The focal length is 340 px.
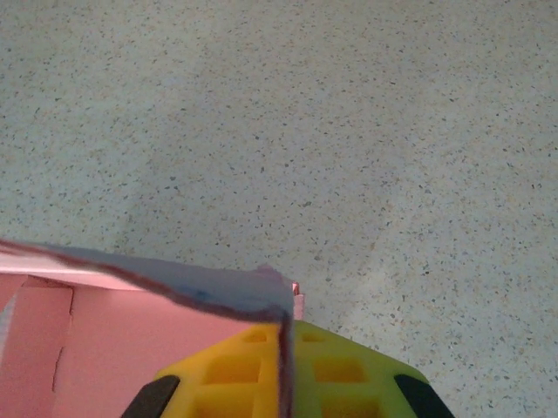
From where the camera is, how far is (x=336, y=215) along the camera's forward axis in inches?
10.57

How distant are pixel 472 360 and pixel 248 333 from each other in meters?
0.215

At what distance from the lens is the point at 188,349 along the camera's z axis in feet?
0.721

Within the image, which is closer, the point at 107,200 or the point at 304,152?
the point at 107,200

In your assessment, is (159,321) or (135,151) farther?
(135,151)

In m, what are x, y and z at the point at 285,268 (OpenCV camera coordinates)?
(0.004, 0.041, 0.249)

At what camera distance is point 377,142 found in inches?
11.77

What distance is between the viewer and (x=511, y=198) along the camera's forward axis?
28.4 cm

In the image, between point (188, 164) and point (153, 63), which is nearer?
point (188, 164)

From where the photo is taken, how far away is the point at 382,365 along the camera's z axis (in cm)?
6.7

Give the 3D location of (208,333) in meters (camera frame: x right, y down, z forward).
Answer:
(-0.047, 0.080, 0.224)

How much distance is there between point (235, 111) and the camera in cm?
30.3

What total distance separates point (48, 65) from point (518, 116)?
44.4cm

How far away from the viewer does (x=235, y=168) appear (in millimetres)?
280

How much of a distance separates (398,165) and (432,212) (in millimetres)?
49

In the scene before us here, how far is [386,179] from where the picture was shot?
284mm

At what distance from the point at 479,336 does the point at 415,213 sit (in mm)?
99

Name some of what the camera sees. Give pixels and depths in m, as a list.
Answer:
- paper box (113,348): 0.217 m
